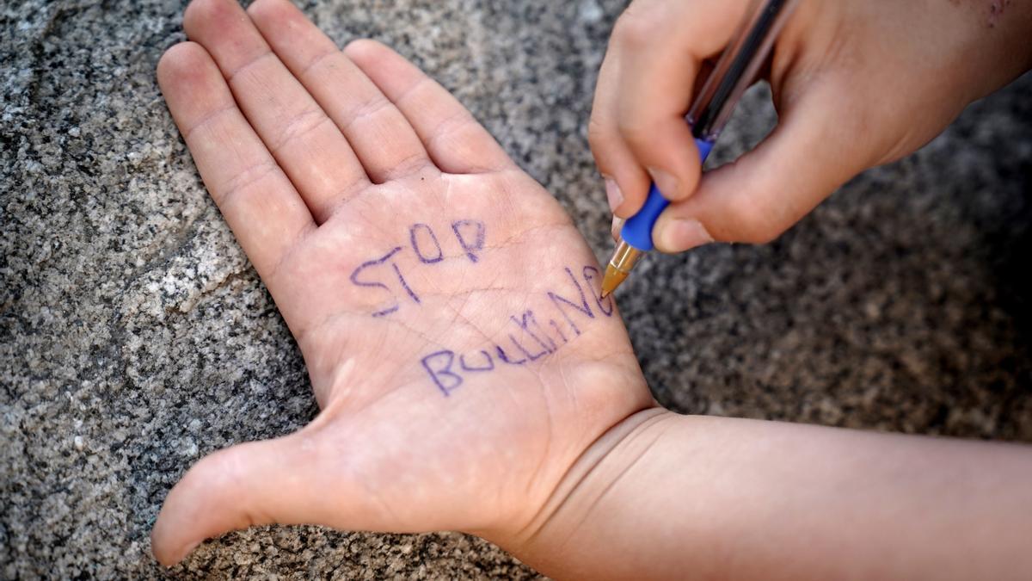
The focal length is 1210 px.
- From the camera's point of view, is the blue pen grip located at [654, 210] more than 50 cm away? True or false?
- false
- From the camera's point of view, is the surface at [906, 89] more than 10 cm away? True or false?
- true
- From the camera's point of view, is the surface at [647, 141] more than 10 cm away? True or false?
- true
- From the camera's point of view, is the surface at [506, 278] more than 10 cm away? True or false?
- true
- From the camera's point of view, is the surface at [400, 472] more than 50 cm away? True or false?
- false
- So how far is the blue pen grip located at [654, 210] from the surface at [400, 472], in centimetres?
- approximately 7.5 cm
